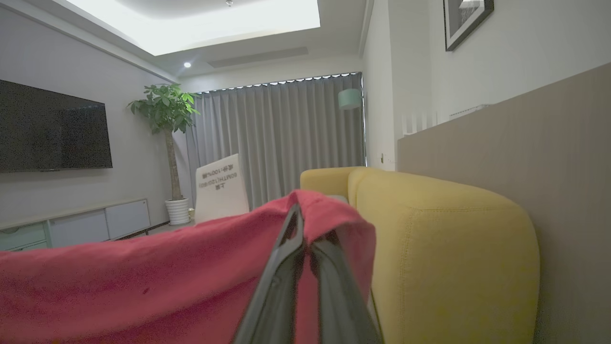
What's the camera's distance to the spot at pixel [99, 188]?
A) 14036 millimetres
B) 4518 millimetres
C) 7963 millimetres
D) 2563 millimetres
D
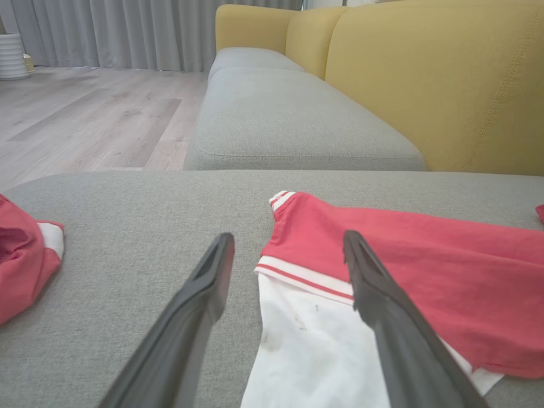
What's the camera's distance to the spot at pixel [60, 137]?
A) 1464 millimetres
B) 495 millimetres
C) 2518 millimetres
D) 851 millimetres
A
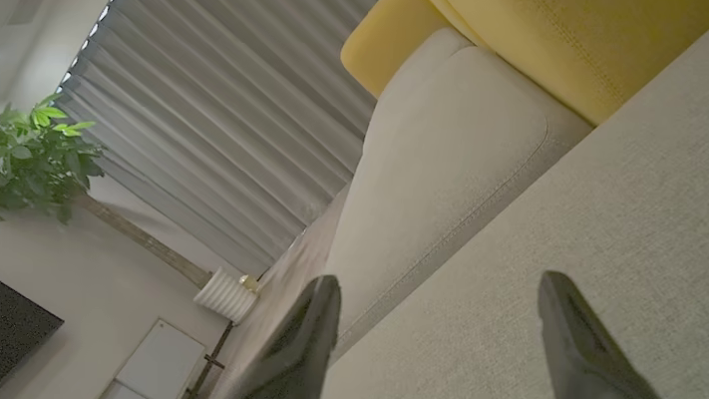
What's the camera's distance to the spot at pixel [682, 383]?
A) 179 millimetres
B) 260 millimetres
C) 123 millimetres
A
